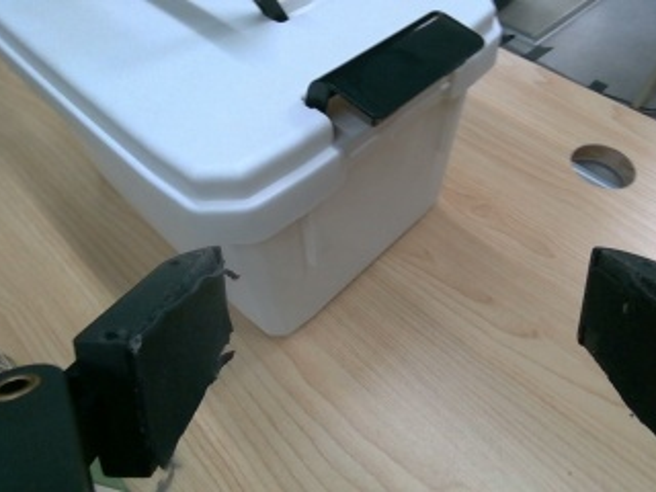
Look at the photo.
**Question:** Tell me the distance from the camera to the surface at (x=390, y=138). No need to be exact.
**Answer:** 20 centimeters

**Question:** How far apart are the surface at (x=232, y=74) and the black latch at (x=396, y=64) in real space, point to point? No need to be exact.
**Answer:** 6 centimeters

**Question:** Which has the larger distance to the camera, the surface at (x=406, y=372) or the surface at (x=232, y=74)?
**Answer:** the surface at (x=406, y=372)

